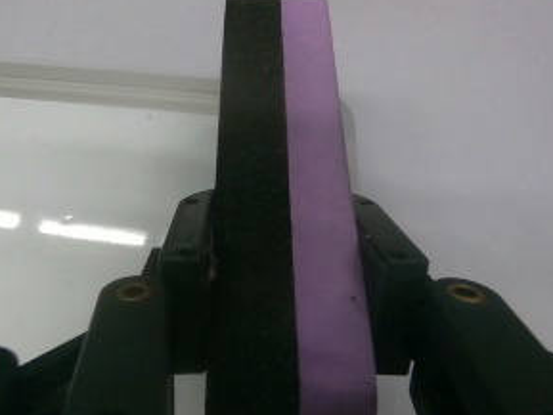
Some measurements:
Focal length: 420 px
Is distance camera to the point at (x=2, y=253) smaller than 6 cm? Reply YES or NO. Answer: NO
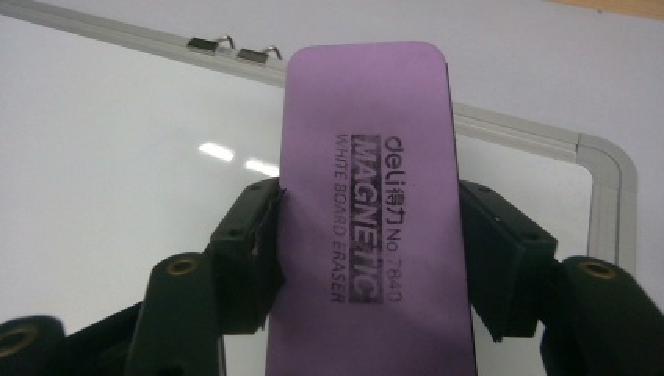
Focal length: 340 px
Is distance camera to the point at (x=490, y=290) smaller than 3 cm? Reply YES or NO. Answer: NO
